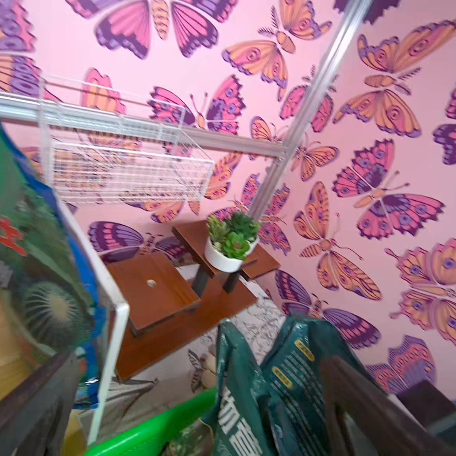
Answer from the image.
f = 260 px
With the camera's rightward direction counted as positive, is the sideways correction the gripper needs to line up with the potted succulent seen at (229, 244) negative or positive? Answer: positive
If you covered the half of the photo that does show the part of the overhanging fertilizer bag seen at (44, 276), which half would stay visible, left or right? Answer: right
